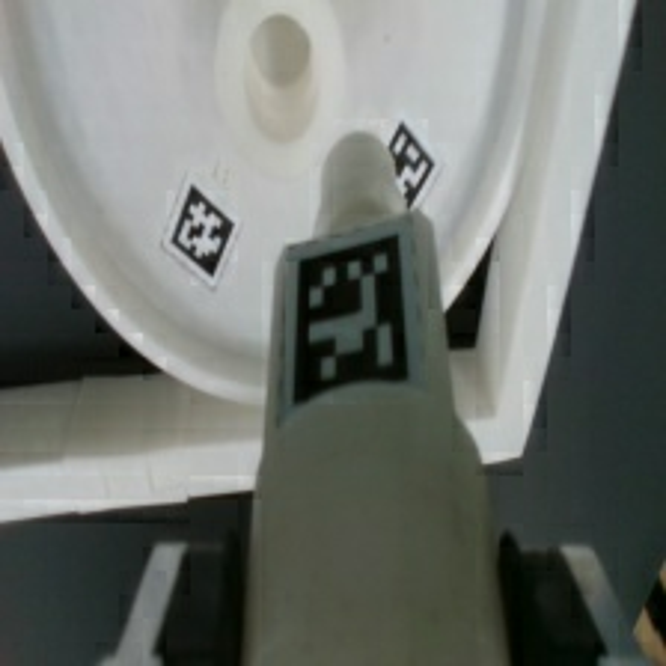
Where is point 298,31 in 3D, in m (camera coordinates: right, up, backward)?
(-0.014, 0.060, -0.169)

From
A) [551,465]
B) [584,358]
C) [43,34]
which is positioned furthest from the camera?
[551,465]

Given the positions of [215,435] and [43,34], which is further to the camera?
[215,435]

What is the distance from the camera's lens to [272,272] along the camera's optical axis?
214mm

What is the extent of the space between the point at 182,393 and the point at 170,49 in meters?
0.10

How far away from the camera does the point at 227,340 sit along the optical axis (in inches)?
8.89

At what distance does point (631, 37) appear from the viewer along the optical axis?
7.59 inches

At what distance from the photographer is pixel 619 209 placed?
0.743 ft

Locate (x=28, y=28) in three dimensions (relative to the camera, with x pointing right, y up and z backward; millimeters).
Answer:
(-108, 59, -164)

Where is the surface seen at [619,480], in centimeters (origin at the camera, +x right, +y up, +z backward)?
(18.8, -5.7, -31.4)

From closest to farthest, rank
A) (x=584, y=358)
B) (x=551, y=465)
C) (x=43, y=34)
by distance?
(x=43, y=34) < (x=584, y=358) < (x=551, y=465)

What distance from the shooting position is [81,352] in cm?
22.5

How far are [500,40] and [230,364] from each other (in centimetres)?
14.2

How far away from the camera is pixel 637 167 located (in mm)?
219

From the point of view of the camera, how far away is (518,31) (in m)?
0.18

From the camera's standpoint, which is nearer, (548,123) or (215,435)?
(548,123)

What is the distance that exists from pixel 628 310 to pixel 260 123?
20.8cm

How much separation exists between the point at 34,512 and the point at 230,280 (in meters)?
0.11

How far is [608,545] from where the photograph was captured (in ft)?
1.13

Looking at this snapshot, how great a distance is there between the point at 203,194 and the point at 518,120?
12.8 cm

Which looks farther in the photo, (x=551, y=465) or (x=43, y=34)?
(x=551, y=465)

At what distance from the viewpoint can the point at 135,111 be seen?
180 mm

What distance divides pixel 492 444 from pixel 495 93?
3.96 inches
